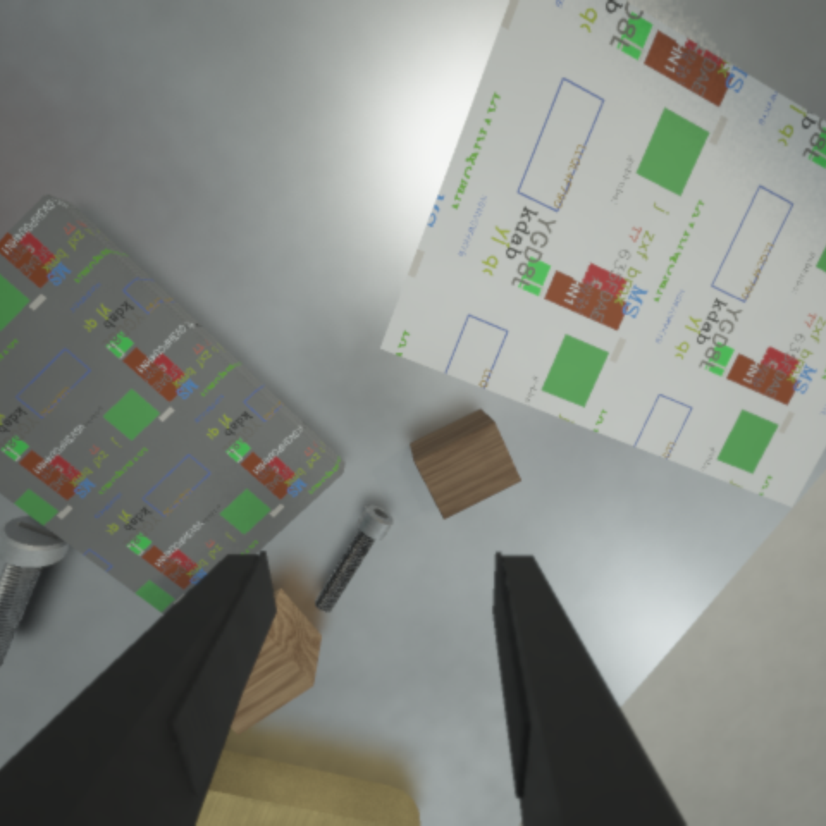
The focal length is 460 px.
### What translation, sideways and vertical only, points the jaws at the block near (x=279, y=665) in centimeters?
7.4 left, 15.1 down

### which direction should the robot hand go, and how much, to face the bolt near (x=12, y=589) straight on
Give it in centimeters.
21.1 left, 10.8 down

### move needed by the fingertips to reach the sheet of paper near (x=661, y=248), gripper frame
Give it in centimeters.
13.8 right, 5.4 up, 20.8 forward

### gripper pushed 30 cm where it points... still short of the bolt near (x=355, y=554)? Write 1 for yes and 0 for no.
0

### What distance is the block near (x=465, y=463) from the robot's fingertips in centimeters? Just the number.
14.9

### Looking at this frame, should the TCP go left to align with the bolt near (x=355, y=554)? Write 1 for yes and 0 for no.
1

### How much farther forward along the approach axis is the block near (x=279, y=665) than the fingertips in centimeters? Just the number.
10.1

